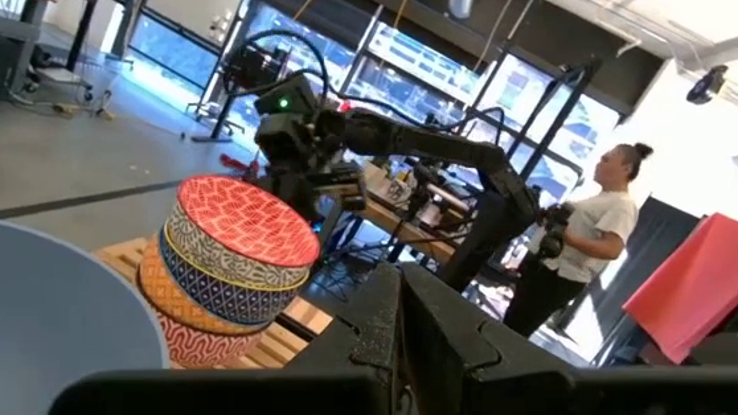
(1) I want to know how far the spot at column 363, row 45 is from the camera. Measure in m. Answer in JSON.
Solution: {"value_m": 4.79}
(2) Estimate depth: the red cloth located at column 713, row 284. Measure in m. Answer in JSON.
Solution: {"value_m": 3.07}
(3) Say how much deeper the spot at column 660, row 291 sits than the spot at column 431, row 348. Measure in m. Answer in JSON.
Solution: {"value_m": 3.35}
(4) Compare the depth of the spot at column 451, row 303 and the spot at column 545, row 66. Which is farther? Answer in JSON.
Solution: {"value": "spot at column 545, row 66"}
(5) depth of the spot at column 367, row 35
Measure in m. Answer in JSON.
Solution: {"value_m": 4.77}
(6) How far do you reckon the red cloth located at column 713, row 284 is from the spot at column 363, row 45, in m? Answer in JSON.
Solution: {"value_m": 3.87}
(7) Depth of the spot at column 131, row 140 from the viewer, in m? Answer in JSON.
Solution: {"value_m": 3.56}
(8) distance the spot at column 131, row 140 and the spot at column 431, row 348
Measure in m. Answer in JSON.
Solution: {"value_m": 4.07}
